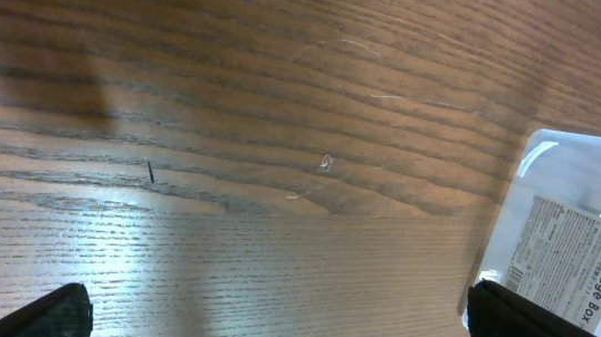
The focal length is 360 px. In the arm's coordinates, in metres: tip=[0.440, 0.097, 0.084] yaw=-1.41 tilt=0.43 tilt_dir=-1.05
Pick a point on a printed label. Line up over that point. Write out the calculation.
Printed label: pixel (574, 252)
Going straight down, the gripper lands at: (217, 185)
Gap right in the picture ≈ 0.192 m
Gap up in the picture ≈ -0.045 m
Picture right, in the arm's axes = (cos(yaw), sin(yaw)) = (cos(-1.41), sin(-1.41)) = (0.160, -0.987)
Picture up, in the arm's axes = (-sin(yaw), cos(yaw)) = (0.987, 0.160)
Move = gap right · picture right + gap up · picture up = 0.192 · (0.160, -0.987) + (-0.045) · (0.987, 0.160) = (-0.014, -0.197) m
Goal = tip + move = (0.440, 0.097) + (-0.014, -0.197) = (0.426, -0.100) m
Length of the move = √((-0.014)² + (-0.197)²) = 0.197 m
Lined up before the move (within 0.02 m)? 0.197 ≥ 0.02, so no
